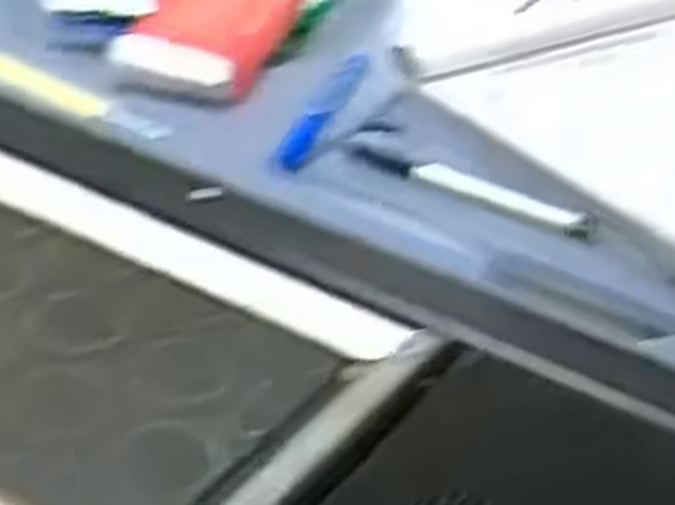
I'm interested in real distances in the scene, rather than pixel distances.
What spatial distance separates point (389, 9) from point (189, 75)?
0.19m

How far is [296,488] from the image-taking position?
1.660 feet

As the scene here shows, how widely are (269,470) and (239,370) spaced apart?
0.06m

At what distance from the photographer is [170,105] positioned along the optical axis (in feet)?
2.52

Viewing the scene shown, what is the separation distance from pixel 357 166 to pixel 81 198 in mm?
143

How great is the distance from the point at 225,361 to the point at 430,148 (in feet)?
0.66

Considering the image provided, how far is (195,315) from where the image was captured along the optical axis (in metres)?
0.60

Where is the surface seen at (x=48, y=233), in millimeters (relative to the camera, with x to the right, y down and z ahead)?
(-135, -9, 643)

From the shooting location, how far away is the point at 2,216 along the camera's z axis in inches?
25.70

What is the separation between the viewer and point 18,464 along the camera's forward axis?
1.728 feet

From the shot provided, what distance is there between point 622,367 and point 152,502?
0.22 meters

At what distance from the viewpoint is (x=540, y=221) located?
2.205ft

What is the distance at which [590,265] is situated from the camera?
0.66m

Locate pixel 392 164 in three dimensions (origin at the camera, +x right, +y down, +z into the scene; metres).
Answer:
(0.029, -0.045, 0.717)

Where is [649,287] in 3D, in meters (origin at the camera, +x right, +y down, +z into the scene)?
(0.144, 0.016, 0.638)

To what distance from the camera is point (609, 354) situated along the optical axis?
60.6 centimetres

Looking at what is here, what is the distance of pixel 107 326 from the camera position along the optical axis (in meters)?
0.59

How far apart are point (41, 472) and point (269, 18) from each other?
38.3 cm
